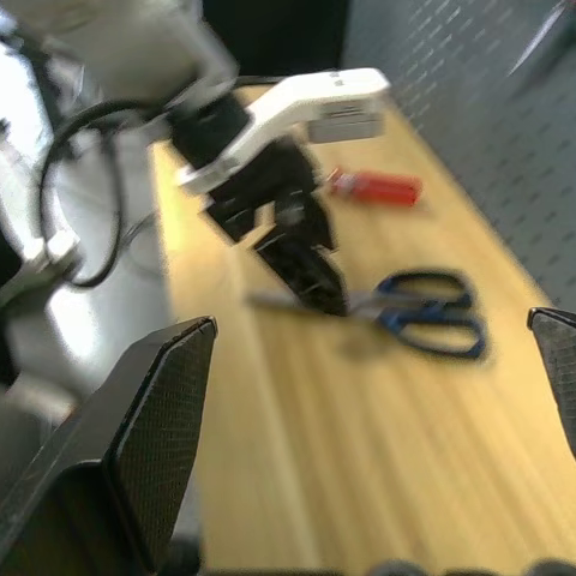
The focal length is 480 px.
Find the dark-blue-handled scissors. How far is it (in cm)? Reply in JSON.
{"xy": [429, 299], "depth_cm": 35.6}
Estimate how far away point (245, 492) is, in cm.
24.7
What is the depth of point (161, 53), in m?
0.206
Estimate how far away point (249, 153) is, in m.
0.237
